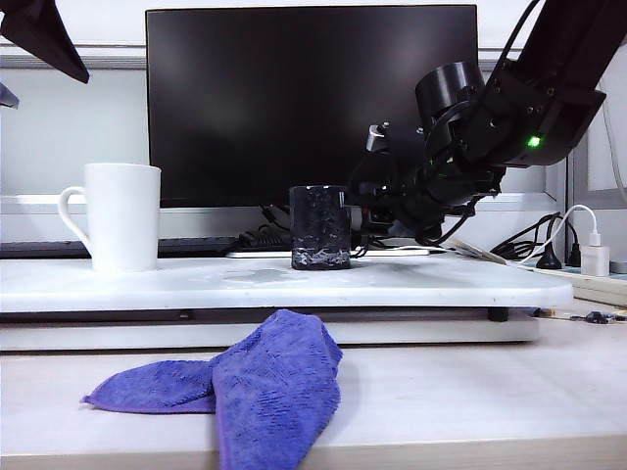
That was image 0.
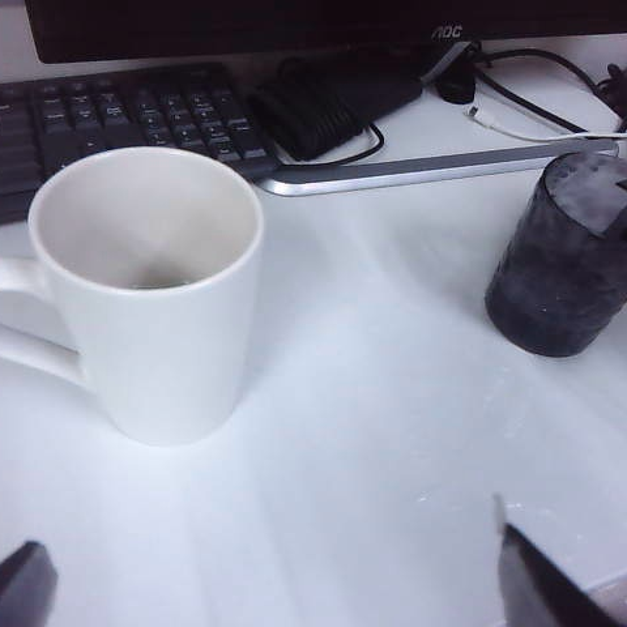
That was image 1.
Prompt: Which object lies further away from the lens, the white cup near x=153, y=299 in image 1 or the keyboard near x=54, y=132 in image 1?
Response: the keyboard

